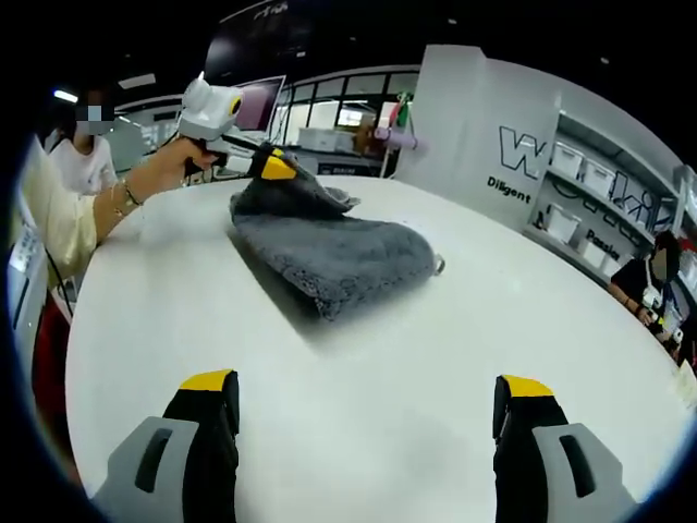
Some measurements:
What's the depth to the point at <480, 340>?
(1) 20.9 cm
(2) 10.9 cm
1

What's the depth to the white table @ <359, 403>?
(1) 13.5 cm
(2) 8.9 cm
1

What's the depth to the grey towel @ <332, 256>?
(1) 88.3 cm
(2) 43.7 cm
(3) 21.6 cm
3

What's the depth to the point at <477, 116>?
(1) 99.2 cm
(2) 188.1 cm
2

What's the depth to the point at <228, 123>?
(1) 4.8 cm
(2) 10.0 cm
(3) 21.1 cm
3

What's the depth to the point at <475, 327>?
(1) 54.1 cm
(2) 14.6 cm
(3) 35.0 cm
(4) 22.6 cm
4

